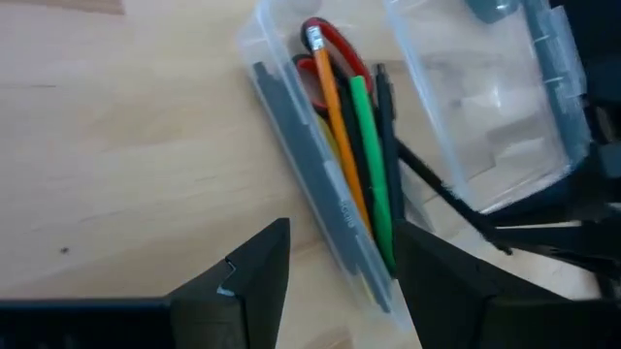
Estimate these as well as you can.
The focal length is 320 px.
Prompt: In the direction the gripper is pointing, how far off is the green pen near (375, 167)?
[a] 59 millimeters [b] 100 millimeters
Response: b

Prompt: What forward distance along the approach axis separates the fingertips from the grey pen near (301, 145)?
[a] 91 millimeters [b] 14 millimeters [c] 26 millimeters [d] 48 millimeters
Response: a

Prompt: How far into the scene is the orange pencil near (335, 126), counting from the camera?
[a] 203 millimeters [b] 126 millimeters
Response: a

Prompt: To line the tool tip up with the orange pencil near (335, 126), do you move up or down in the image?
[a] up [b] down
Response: a

